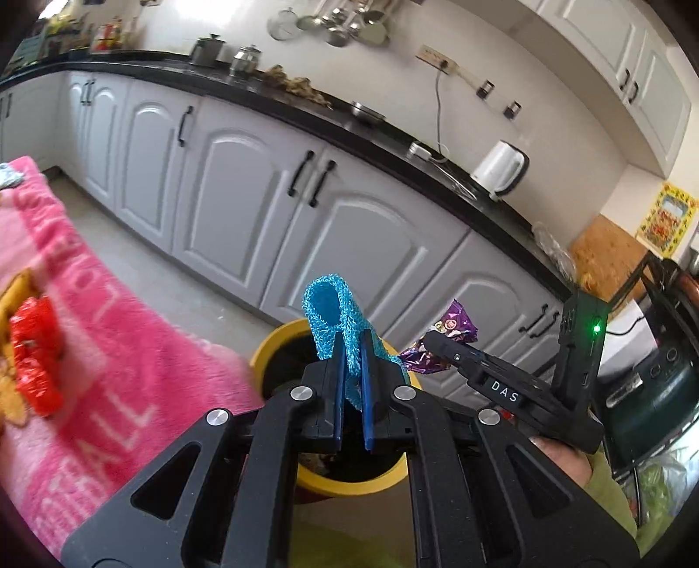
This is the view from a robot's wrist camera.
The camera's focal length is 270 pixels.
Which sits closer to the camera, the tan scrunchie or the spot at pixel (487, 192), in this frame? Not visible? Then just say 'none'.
none

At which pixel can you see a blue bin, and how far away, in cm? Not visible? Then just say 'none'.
none

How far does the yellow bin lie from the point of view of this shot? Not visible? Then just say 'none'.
It's roughly 23.8 cm from the lens.

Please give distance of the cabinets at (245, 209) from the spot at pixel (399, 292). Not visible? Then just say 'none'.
Estimated: 49.3 cm.

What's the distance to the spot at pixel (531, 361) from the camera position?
It's 78.8 cm away.

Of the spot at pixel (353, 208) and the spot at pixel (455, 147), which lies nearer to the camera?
That's the spot at pixel (353, 208).

